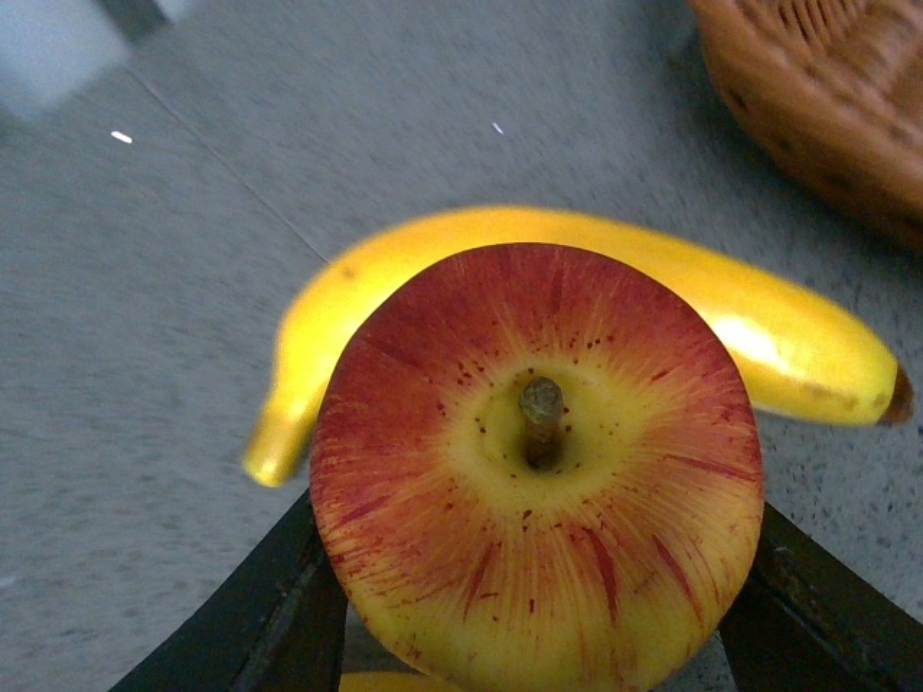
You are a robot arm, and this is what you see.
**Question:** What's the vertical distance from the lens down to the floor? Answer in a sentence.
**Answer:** The camera is 18.1 centimeters above the floor.

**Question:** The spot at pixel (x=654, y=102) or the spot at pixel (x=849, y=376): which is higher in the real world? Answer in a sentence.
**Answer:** Of the spot at pixel (x=654, y=102) and the spot at pixel (x=849, y=376), the spot at pixel (x=849, y=376) is higher.

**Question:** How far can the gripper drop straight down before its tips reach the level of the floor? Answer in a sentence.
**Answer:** To bring its tips level with the floor, the hand must descend 7.9 centimeters.

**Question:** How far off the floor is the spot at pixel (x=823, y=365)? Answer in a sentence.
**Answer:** Measured up from the floor, the spot at pixel (x=823, y=365) is at 3.2 centimeters.

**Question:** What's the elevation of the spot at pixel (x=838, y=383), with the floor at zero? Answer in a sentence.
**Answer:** The spot at pixel (x=838, y=383) is 3.0 centimeters above the floor.

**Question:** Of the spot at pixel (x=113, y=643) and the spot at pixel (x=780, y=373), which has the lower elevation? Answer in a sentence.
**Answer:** The one that's lower is the spot at pixel (x=113, y=643).

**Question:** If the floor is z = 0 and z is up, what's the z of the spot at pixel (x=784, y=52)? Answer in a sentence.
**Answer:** Measured up from the floor, the spot at pixel (x=784, y=52) is at 6.6 centimeters.

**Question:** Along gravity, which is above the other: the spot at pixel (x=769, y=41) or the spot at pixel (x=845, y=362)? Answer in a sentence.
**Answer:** The one that's higher is the spot at pixel (x=769, y=41).

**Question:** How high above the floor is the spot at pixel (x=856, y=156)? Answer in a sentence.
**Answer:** Relative to the floor, the height of the spot at pixel (x=856, y=156) is 5.7 centimeters.

